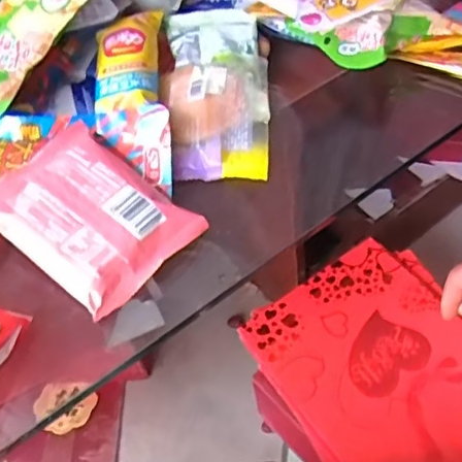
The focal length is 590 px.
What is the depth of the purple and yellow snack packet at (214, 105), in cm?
53.0
